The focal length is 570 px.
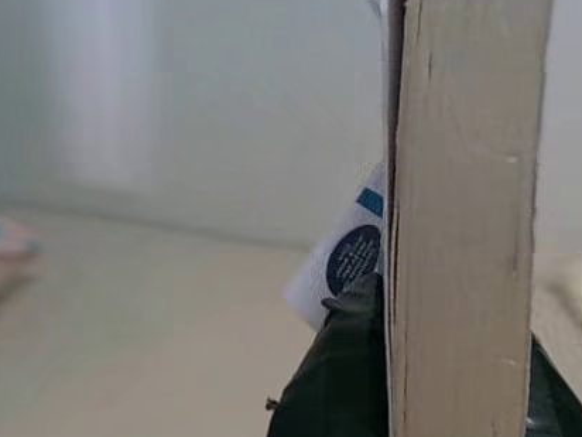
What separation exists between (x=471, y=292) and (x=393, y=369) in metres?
0.01

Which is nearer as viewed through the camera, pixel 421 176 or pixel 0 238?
pixel 421 176

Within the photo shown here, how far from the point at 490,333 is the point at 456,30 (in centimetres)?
3.3

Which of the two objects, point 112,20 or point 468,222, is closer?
point 468,222

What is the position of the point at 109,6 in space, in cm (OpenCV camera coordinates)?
(-30.6, -36.0, 101.1)

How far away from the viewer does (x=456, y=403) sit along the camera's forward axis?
2.38 inches

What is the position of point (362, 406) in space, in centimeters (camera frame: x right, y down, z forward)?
(0.9, 2.3, 6.9)

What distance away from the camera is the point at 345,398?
0.07m

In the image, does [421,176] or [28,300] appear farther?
[28,300]

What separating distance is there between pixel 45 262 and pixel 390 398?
99.3cm

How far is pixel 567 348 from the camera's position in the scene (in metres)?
0.83

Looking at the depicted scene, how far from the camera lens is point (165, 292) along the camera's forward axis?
0.90 metres

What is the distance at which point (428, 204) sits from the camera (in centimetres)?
6.2

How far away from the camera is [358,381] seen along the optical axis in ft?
0.24

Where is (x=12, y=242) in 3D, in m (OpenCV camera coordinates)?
(-0.395, 0.035, 0.861)

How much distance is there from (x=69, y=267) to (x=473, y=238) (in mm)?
975

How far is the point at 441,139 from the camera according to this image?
6.1 cm

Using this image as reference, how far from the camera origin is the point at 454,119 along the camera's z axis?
0.06 meters

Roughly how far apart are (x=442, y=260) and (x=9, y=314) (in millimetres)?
897

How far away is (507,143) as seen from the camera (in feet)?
0.19
